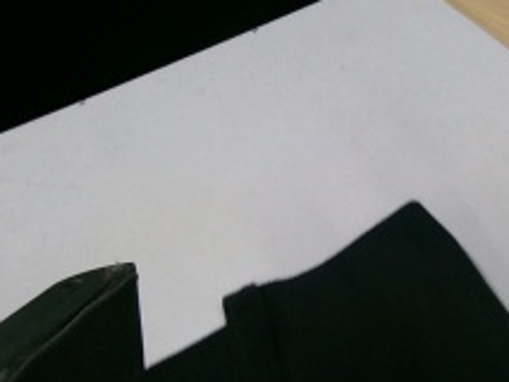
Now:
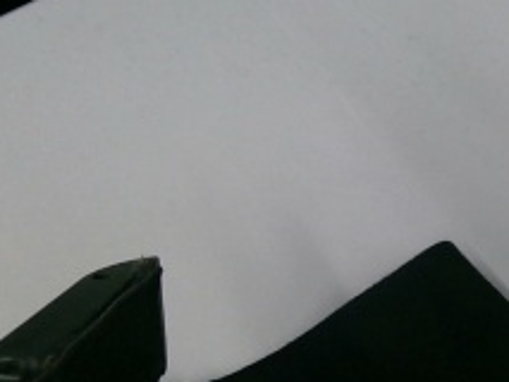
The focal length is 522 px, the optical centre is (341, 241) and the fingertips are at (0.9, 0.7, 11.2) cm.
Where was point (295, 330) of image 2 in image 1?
[310, 263]
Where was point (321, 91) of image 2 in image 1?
[342, 129]
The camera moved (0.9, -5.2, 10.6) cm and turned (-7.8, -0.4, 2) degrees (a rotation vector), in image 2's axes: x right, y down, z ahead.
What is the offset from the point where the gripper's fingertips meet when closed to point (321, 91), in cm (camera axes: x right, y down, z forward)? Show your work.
In image 1: (342, 129)
Lens distortion: small
With the camera's turn undone = (342, 129) rotated by (7.8, 0.4, -2) degrees = (340, 52)
Shift in y = 52 - 91 = -39 px
Pixels from centre = 52 - 241 = -189 px
Depth = (focal length * move down - pixels from centre * move ahead) / shift = (522 * (-5.2) - (-189) * 10.6) / (-39) = (-2714.4 - (-2003.4)) / (-39) = -711 / (-39) = 18.2 cm
Right of the camera = (x - centre x) * depth / focal length = (321 - 341) * 18.2 / 522 = -0.7 cm
Down from the camera = (y - centre y) * depth / focal length = (91 - 241) * 18.2 / 522 = -5.2 cm
Offset = (right, down, depth) - fingertips = (-0.7, -5.2, 18.2) - (0.9, 0.7, 11.2) = (-1.6, -5.9, 7.0) cm
Is that point where the fingertips would close? no
